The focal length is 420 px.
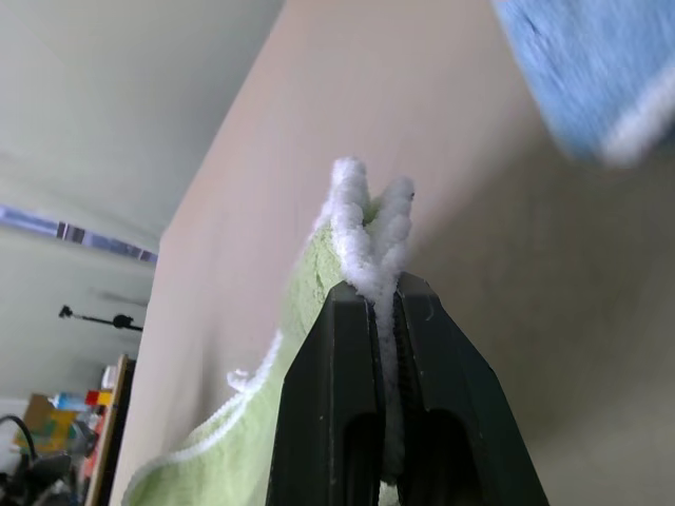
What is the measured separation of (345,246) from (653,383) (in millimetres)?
96

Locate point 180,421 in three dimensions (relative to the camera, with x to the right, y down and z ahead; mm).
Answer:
(-177, 189, 474)

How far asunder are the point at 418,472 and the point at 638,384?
0.296ft

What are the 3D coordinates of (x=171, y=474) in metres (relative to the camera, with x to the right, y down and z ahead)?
(-0.127, 0.168, 0.318)

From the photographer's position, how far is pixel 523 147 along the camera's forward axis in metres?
0.172

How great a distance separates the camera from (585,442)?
0.124 meters

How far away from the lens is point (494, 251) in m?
0.172

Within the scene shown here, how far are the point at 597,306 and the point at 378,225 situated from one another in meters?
0.084

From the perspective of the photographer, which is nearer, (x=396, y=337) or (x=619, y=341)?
(x=396, y=337)

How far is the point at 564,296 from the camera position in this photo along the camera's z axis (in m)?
0.141

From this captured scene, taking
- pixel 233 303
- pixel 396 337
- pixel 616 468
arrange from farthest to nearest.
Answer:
1. pixel 233 303
2. pixel 616 468
3. pixel 396 337

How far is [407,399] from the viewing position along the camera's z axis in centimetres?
6.4

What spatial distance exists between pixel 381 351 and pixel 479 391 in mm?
17

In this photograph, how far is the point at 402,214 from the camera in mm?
98

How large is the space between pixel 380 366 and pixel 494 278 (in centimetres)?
11.7

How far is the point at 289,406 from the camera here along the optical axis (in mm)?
62

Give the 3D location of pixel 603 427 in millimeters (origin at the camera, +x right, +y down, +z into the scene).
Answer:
(78, 50, 121)

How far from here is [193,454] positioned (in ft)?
1.015

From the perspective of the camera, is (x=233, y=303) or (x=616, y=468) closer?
(x=616, y=468)

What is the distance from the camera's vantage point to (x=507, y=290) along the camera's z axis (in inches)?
6.35

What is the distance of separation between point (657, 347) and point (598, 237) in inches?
1.50

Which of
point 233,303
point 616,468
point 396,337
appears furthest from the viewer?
point 233,303
